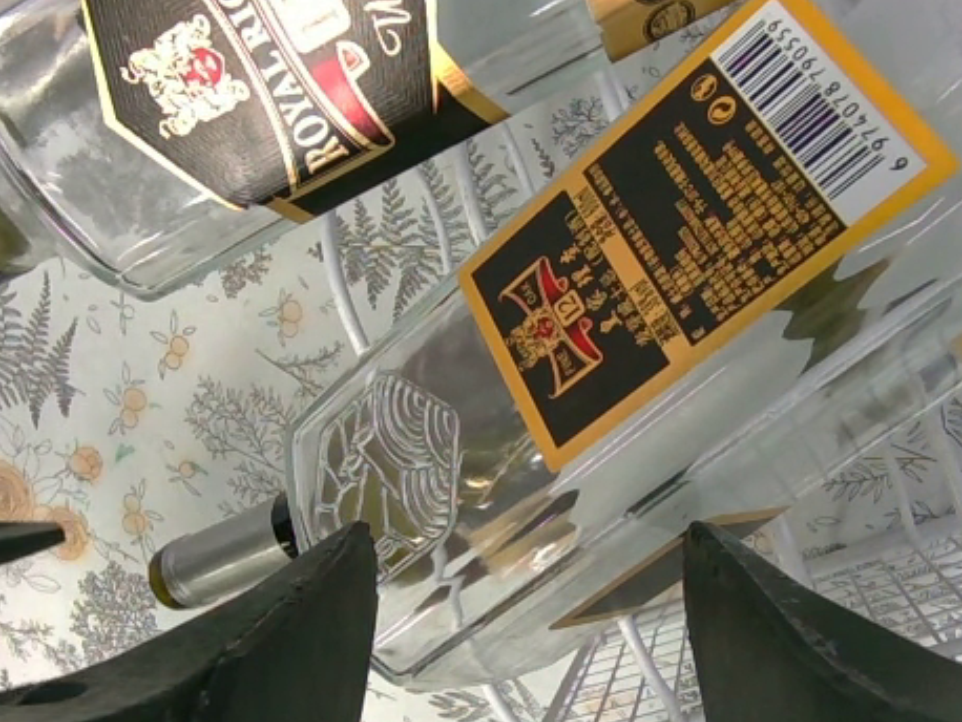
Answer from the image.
**After turning this image a quarter turn counterclockwise, is the orange-edged label at (776, 147) above or below the bottle at (175, 93)?**
above

**If the robot exchanged the positions of the bottle at (175, 93) and the orange-edged label at (776, 147), would the orange-edged label at (776, 147) appear on the right or left of the bottle at (175, 93)?**
left

